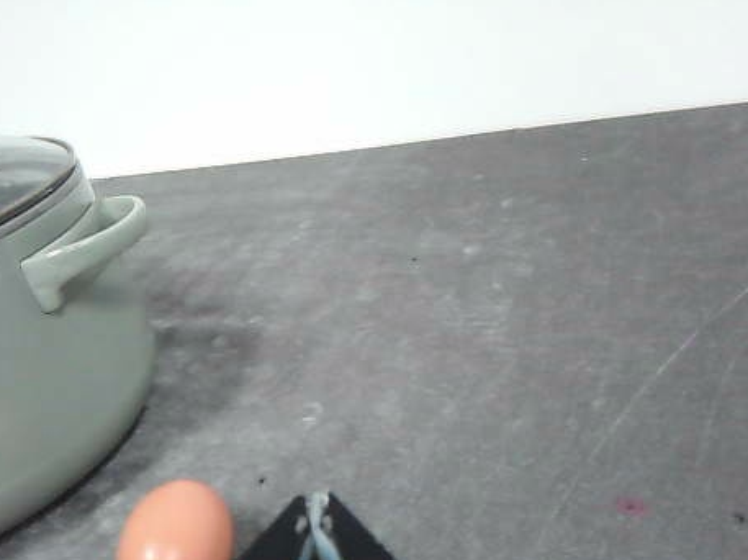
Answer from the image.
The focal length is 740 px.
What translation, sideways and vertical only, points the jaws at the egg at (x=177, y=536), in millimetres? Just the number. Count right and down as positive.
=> -51, 84
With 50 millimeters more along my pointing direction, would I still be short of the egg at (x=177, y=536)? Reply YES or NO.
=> YES
